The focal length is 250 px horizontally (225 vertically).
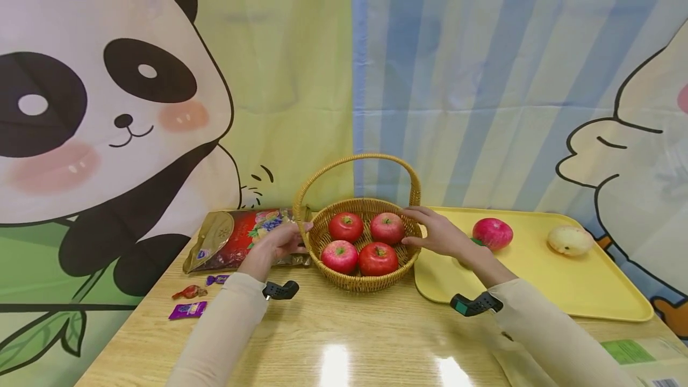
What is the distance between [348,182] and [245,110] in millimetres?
301

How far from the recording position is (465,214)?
65.7cm

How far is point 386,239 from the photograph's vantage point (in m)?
0.564

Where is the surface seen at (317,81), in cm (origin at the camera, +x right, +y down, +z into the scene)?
(-5.6, -24.6, 49.4)

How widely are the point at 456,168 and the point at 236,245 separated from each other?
568 mm

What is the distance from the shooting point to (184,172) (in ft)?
1.959

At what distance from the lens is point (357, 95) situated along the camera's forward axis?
505mm

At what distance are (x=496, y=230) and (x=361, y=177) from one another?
33.5 centimetres

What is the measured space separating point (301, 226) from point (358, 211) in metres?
0.229

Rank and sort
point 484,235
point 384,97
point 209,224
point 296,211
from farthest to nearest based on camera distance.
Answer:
point 209,224, point 484,235, point 384,97, point 296,211

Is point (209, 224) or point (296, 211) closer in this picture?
point (296, 211)

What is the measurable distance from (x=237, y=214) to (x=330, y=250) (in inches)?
12.20

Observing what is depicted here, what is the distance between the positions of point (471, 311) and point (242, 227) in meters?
0.519

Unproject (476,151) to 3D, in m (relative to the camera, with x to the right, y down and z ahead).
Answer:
(0.307, -0.113, 0.598)

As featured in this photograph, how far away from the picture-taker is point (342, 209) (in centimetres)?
65.0

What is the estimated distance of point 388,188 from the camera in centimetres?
65.4

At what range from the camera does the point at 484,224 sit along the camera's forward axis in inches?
23.00

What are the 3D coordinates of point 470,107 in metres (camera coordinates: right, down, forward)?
(0.256, -0.199, 0.520)

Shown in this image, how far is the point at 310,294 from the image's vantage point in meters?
0.512

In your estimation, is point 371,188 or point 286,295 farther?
point 371,188

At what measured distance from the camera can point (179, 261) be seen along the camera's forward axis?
589mm

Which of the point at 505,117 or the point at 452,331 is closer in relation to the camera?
the point at 452,331

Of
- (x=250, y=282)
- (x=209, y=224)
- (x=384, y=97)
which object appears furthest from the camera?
(x=209, y=224)
